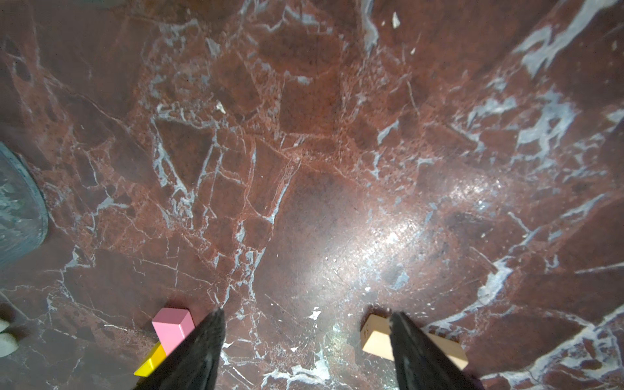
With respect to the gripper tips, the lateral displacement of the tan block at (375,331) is 0.053m to the right.
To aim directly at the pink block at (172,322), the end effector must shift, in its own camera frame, down.
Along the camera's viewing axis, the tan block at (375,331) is 0.169m out.
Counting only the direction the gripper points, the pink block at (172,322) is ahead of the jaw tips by 0.068m.
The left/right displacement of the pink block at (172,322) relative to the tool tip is 0.126m to the left.
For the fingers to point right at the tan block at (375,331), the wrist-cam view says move down.
